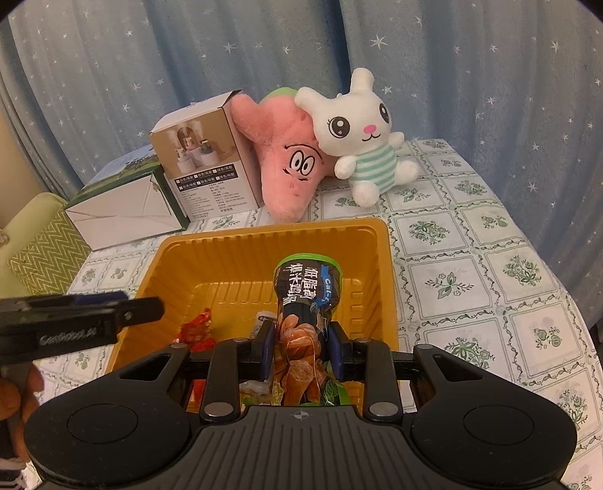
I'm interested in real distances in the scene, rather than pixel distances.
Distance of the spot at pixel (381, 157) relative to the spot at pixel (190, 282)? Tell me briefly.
That's roughly 12.0 in.
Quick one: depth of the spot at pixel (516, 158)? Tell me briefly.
Roughly 19.6 in from the viewpoint.
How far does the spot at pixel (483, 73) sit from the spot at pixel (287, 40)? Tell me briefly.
I'd say 16.0 in.
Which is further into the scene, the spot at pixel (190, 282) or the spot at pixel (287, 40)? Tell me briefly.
It would be the spot at pixel (287, 40).
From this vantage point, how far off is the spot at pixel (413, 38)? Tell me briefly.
14.1 in or so.
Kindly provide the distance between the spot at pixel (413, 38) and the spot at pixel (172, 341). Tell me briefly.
About 24.2 in, straight-line.
